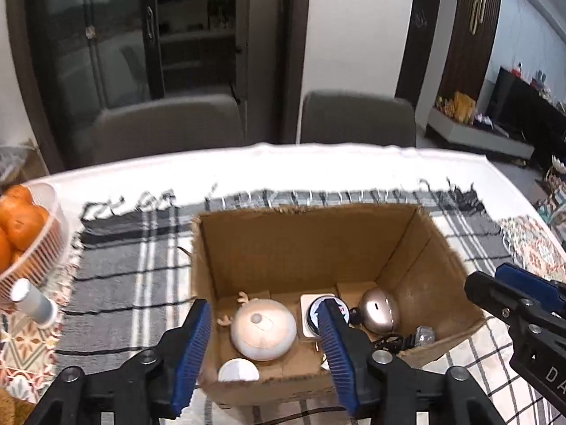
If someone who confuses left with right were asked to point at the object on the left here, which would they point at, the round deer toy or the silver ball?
The silver ball

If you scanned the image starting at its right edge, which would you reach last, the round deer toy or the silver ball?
The round deer toy

